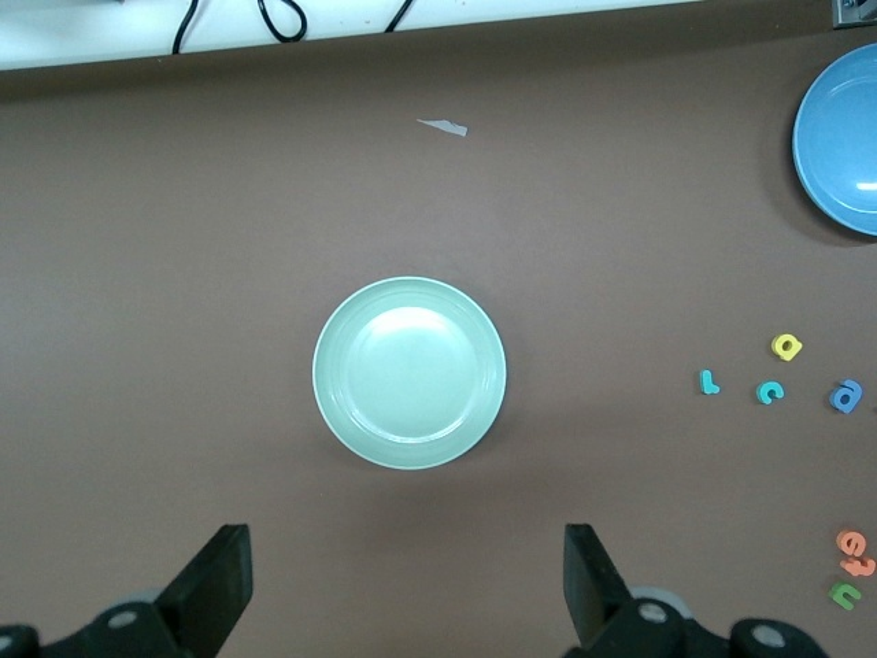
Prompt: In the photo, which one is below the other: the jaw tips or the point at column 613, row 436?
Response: the jaw tips

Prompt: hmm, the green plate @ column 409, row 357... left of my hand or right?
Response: left

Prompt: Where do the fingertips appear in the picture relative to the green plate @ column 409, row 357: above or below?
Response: below

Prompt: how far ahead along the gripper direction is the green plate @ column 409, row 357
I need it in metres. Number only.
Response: 0.401

